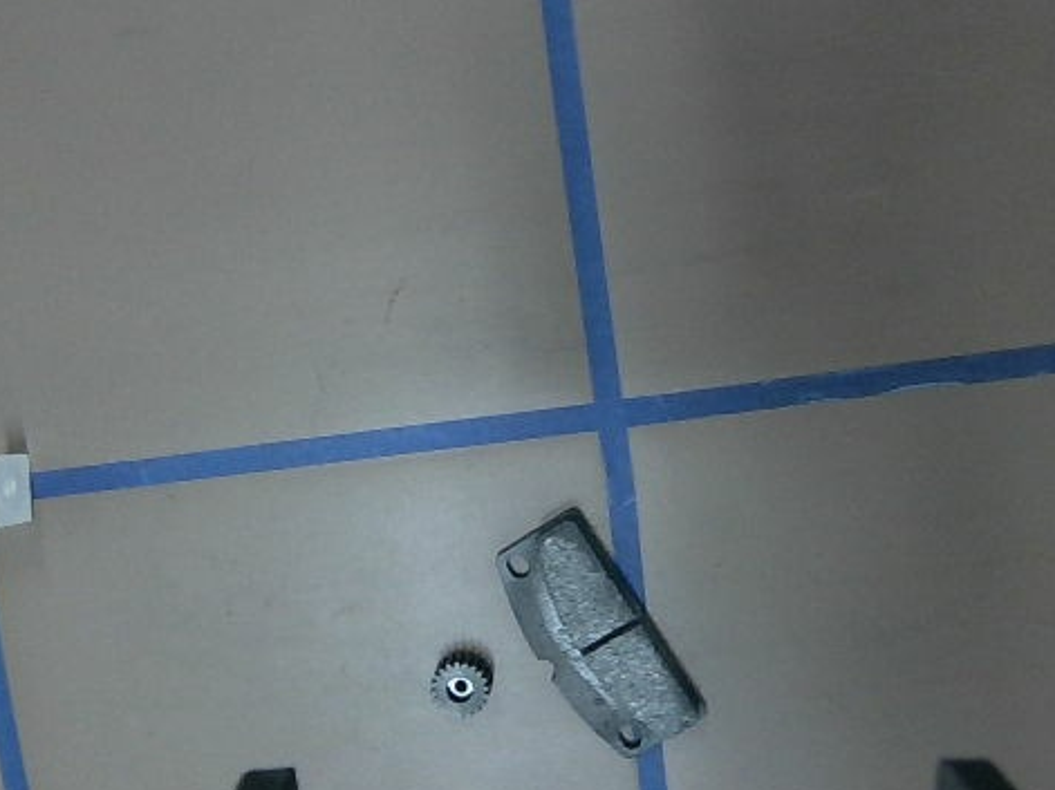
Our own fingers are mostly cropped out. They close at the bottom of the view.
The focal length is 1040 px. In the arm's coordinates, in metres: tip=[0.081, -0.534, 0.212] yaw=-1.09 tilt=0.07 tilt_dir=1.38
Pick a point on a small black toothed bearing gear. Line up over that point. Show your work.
Small black toothed bearing gear: at (462, 683)
Spot straight below the gripper: (602, 532)
Gap right in the image ≈ -0.052 m
Gap up in the image ≈ -0.055 m
Image right, in the arm's axes = (cos(yaw), sin(yaw)) = (cos(-1.09), sin(-1.09)) = (0.462, -0.887)
Image up, in the arm's axes = (-sin(yaw), cos(yaw)) = (0.887, 0.462)
Move = gap right * image right + gap up * image up = -0.052 * (0.462, -0.887) + (-0.055) * (0.887, 0.462) = (-0.073, 0.021) m
New position = tip + move = (0.081, -0.534) + (-0.073, 0.021) = (0.008, -0.513) m
Length of the move = sqrt((-0.073)^2 + 0.021^2) = 0.076 m
Lined up before the move (within 0.02 m)? 0.076 >= 0.02, so no
